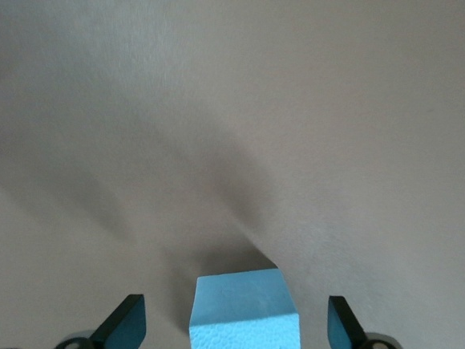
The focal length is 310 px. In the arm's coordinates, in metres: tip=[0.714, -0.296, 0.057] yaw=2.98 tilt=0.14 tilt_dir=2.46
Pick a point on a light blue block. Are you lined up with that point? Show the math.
Light blue block: pixel (245, 320)
Going straight down, the gripper lands at: (234, 292)
Offset right in the image: about 0.006 m
Offset up in the image: about -0.005 m
Image right, in the arm's axes = (cos(yaw), sin(yaw)) = (cos(2.98), sin(2.98)) = (-0.987, 0.161)
Image up, in the arm's axes = (-sin(yaw), cos(yaw)) = (-0.161, -0.987)
Move = offset right * image right + offset up * image up = 0.006 * (-0.987, 0.161) + (-0.005) * (-0.161, -0.987) = (-0.005, 0.006) m
Target = tip + move = (0.714, -0.296) + (-0.005, 0.006) = (0.709, -0.290) m
Length of the move = sqrt((-0.005)^2 + 0.006^2) = 0.008 m
Lined up (within 0.02 m)? 0.008 < 0.02, so yes
